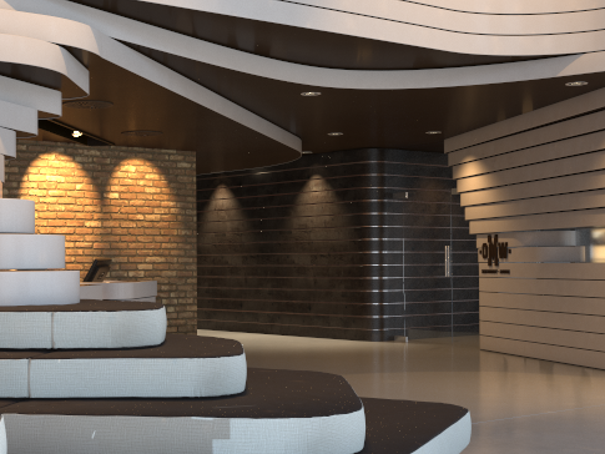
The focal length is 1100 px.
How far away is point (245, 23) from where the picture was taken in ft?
26.9

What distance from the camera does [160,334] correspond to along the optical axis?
4873 millimetres

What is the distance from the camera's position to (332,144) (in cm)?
1506

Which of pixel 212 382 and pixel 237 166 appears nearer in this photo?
pixel 212 382

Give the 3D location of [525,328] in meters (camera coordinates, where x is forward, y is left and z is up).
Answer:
(12.94, -2.53, -1.17)

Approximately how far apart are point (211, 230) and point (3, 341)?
13.5m

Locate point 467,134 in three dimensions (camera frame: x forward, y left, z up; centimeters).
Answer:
(1399, -202, 115)

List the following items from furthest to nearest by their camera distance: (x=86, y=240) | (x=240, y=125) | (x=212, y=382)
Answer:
(x=86, y=240) → (x=240, y=125) → (x=212, y=382)

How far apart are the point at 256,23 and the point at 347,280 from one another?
793 cm

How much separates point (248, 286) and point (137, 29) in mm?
9677

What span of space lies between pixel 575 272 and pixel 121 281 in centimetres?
484

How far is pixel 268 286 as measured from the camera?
55.7ft

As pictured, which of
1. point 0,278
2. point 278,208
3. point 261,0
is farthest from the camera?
point 278,208

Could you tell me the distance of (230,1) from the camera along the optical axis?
7.91 meters

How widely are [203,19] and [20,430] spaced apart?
182 inches

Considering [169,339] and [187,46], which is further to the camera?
[187,46]

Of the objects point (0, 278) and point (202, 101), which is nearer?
point (0, 278)

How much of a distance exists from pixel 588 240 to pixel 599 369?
1535 millimetres

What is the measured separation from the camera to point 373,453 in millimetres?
4263

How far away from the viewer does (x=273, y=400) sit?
4.42 meters

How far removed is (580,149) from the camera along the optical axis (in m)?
11.3

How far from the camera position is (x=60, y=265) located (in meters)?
5.43

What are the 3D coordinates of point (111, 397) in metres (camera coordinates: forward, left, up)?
(4.39, 0.77, -0.69)
